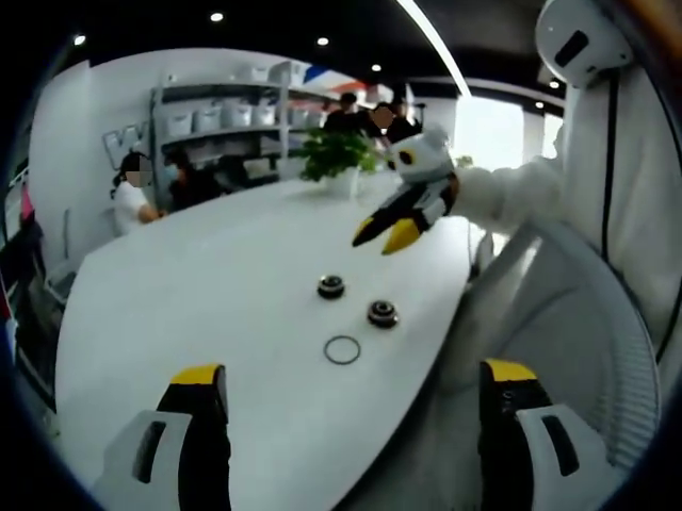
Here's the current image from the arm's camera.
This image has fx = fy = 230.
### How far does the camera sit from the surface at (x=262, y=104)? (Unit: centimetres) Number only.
229.5

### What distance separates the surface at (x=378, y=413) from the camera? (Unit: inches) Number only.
7.3

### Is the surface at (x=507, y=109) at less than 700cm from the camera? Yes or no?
yes

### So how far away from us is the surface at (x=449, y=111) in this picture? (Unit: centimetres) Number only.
390.5

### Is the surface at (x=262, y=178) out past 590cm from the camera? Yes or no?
no

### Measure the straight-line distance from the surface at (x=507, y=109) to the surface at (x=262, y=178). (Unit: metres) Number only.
4.932

